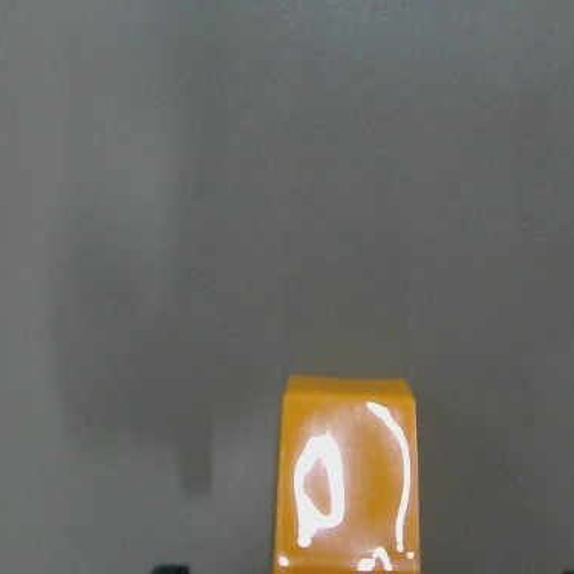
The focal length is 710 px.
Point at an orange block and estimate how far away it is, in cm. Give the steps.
Pixel: (349, 470)
Edge pixels: (279, 475), (417, 475)
Apparent size = 417 - 279 = 138 px
Actual size ≈ 3.0 cm
Distance from the camera = focal length · actual size / apparent size = 710 · 3.0 / 138 = 15.4 cm
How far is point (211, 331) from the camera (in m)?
0.186
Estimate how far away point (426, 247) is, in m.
0.185
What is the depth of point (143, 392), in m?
0.186
